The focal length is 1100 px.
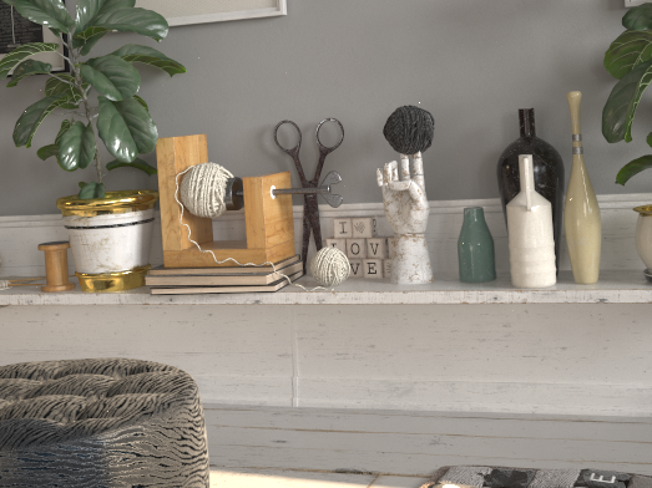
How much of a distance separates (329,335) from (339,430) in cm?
33

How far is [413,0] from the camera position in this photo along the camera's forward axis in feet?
10.1

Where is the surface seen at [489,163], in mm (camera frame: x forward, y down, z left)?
(3071, -224, -457)

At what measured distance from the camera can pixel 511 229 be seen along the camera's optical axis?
2787 millimetres

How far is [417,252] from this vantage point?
2986 millimetres

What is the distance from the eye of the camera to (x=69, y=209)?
3.19 meters

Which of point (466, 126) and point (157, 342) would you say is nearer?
point (466, 126)

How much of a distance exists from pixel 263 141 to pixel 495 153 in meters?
0.71

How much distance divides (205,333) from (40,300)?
51 centimetres

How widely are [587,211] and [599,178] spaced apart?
254 mm

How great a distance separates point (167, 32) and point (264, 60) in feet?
1.06

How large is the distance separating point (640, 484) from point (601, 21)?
1.20m

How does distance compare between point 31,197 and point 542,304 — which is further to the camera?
point 31,197

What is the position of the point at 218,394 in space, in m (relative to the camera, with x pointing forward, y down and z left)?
(3.46, 0.45, 0.33)

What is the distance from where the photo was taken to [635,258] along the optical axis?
296 cm

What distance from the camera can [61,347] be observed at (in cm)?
366

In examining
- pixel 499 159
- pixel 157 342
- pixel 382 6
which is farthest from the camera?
pixel 157 342

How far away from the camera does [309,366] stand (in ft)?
11.0

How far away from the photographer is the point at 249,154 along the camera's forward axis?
10.9 feet

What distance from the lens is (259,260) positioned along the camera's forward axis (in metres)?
3.08

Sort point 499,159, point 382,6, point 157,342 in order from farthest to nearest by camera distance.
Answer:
point 157,342
point 382,6
point 499,159

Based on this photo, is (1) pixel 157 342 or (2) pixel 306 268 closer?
(2) pixel 306 268

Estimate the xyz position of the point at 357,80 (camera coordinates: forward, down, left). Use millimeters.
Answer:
(3176, -475, -91)
